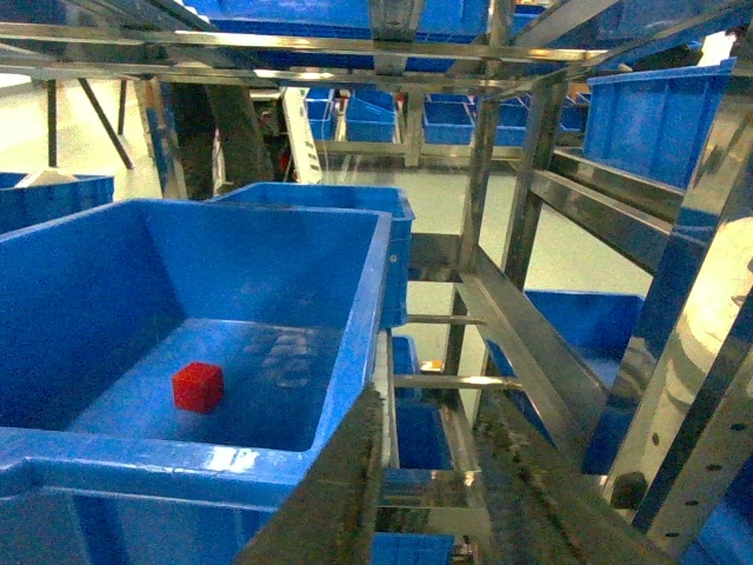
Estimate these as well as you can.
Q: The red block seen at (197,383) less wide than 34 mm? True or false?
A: False.
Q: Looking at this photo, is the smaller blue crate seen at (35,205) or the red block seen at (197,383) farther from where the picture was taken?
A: Farther: the smaller blue crate
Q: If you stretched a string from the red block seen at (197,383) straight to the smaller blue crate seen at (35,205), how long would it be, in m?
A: Close to 0.614 m.
